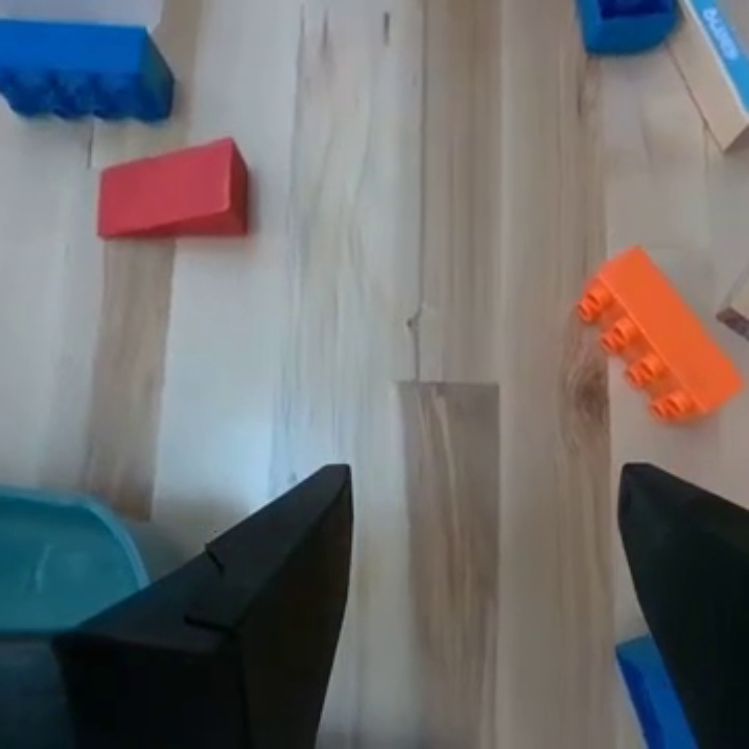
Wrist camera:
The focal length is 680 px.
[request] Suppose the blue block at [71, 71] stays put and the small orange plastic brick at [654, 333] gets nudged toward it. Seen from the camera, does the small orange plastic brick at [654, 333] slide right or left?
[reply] left
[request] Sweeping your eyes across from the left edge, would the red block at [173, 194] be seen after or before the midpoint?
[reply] before
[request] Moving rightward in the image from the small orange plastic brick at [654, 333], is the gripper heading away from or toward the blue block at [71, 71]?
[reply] away from
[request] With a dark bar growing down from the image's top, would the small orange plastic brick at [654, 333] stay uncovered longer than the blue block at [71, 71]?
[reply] yes
